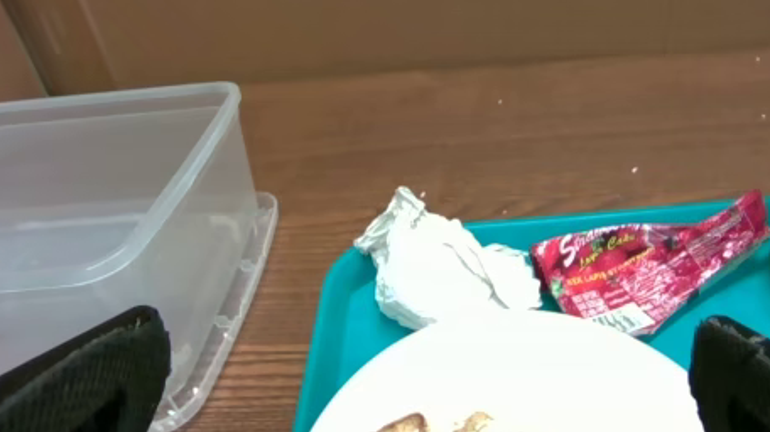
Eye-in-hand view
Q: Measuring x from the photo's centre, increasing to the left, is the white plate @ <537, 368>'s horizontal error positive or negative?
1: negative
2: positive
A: 1
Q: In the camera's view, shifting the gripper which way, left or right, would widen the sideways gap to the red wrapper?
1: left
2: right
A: 1
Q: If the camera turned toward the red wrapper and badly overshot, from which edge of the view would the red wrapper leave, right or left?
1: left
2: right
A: 1
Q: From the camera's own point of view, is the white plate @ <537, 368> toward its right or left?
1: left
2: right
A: 2
